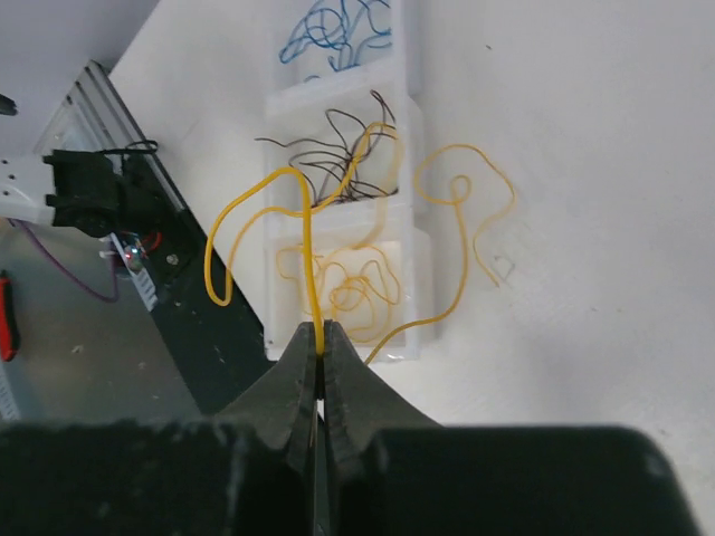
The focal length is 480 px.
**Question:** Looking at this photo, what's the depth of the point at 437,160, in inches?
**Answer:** 18.1 in

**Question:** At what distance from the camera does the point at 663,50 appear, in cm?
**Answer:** 39.0 cm

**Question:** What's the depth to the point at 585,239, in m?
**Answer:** 0.400 m

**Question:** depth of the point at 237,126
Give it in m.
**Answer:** 0.578 m

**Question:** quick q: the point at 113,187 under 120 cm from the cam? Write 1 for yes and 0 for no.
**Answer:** 1

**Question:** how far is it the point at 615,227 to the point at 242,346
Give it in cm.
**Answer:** 38.7 cm

